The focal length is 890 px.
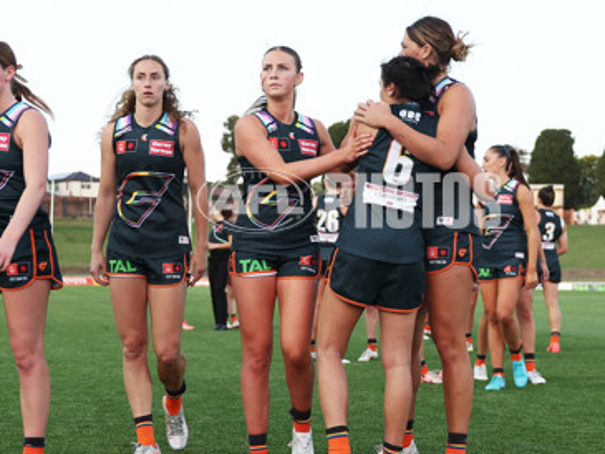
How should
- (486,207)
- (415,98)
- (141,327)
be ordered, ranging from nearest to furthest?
(415,98)
(141,327)
(486,207)

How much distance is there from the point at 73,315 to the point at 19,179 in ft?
47.7

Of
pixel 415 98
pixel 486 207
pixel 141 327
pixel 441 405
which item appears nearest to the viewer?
pixel 415 98

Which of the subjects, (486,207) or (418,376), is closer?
(418,376)

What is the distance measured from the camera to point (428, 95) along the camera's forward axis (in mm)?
4512

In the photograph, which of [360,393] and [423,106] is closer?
[423,106]

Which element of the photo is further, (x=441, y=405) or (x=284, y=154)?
(x=441, y=405)

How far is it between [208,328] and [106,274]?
36.4 feet

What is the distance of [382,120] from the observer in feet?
14.3

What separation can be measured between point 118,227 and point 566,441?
322cm

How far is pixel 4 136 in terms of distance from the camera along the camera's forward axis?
4809mm

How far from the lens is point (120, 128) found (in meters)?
5.31

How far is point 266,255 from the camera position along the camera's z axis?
191 inches

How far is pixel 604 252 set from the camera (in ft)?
187

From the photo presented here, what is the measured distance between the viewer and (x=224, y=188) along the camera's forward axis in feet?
24.6

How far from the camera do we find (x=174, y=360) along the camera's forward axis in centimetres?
544

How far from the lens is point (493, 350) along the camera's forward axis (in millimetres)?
8685

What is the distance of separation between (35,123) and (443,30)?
87.8 inches

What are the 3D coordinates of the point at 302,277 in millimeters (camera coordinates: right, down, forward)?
(1, 273, 4838)

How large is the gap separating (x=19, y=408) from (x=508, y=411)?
3893 mm

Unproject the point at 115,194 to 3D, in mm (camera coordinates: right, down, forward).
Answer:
(-1117, -195, 5394)

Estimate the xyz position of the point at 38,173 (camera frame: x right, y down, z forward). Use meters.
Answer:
(-1.37, -0.28, 4.72)

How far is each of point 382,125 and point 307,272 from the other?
98cm
